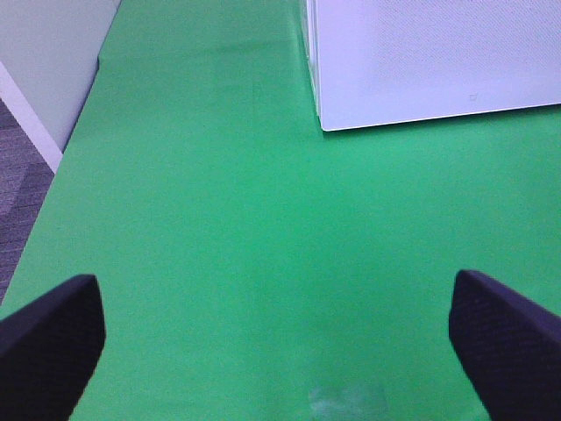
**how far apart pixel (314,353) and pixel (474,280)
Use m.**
Approx. 0.28 metres

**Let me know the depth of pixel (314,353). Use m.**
Approx. 0.36 metres

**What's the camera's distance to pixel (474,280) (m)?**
Approx. 0.11 metres

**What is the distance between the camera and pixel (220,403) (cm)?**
Approx. 34 centimetres

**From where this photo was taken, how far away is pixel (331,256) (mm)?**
Approx. 424 millimetres

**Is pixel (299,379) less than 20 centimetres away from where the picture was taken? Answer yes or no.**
No

